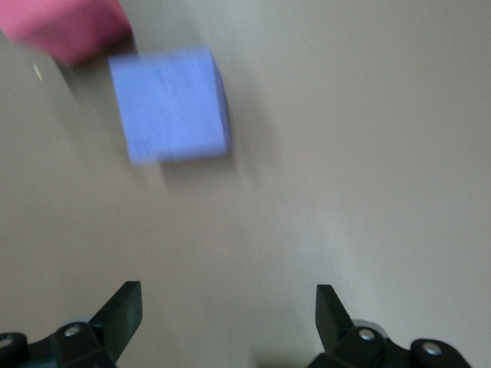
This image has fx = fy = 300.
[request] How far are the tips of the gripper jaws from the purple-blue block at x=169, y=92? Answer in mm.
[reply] 127 mm.
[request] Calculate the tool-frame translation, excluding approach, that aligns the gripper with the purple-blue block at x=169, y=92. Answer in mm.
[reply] 37 mm to the left / 118 mm up.
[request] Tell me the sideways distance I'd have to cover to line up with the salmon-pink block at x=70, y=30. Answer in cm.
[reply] 10.9 cm to the left.
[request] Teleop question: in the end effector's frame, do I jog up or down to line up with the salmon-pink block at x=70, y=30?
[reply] Up.
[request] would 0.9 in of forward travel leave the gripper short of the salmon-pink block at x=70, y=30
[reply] Yep.
